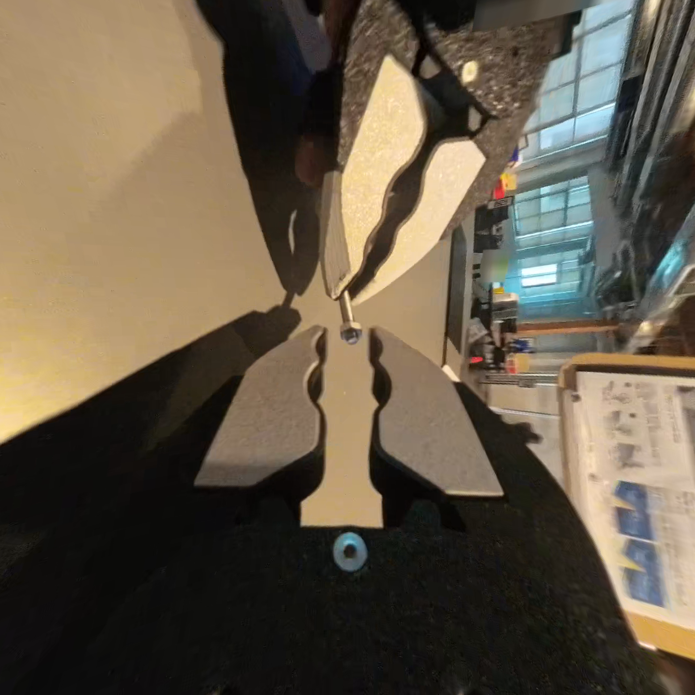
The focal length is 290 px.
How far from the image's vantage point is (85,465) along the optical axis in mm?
92

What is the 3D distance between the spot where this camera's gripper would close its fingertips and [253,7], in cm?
17.5

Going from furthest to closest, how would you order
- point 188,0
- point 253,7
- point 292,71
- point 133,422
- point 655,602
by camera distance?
1. point 655,602
2. point 292,71
3. point 253,7
4. point 188,0
5. point 133,422

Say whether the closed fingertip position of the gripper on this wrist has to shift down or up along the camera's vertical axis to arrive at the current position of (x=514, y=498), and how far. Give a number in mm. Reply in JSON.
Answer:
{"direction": "down", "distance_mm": 42}

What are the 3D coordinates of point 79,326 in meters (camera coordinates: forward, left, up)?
(0.092, 0.084, 0.007)

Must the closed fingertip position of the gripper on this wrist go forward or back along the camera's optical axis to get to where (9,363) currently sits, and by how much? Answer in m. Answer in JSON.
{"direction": "back", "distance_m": 0.064}

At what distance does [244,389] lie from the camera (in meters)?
0.09

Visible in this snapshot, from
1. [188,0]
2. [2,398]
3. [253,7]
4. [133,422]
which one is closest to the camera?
[2,398]

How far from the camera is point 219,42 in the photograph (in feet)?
0.44

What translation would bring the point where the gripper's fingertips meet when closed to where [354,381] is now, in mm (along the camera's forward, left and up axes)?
(83, -6, -37)

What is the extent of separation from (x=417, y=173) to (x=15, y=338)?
0.506 feet

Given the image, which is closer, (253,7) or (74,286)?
(74,286)

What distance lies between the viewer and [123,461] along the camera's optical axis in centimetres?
10.0

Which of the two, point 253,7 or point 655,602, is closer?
point 253,7

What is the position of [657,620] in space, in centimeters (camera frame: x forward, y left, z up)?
(31.9, -34.0, -29.9)

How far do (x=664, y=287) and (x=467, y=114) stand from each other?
16.918 ft

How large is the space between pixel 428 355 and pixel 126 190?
1.093 feet

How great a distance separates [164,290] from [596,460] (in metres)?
0.52

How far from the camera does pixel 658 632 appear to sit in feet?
1.04

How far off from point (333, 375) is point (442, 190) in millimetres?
127

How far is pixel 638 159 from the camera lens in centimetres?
479.9

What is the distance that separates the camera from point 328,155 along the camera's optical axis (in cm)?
13.1

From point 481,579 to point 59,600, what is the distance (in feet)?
0.39

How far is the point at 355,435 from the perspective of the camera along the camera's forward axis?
0.23 m

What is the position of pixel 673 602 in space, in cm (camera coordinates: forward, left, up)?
(32.1, -35.8, -28.0)

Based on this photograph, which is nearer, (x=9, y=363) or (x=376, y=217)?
(x=9, y=363)

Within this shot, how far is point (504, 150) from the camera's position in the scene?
13.8cm
